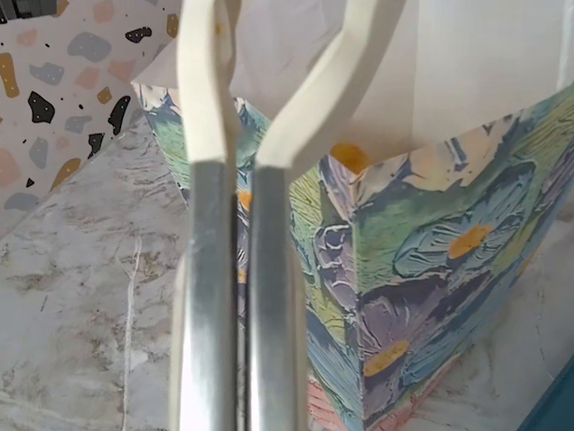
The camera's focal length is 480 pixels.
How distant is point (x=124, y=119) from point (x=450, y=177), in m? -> Straight line: 0.631 m.
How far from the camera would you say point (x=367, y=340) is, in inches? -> 8.3 in or so.
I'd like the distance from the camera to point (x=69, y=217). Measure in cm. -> It's 54.3 cm away.
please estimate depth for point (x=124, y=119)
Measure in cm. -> The camera is 70.2 cm from point (x=124, y=119).
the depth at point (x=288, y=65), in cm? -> About 28.2 cm from the camera.
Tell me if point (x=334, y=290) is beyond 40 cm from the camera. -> No.
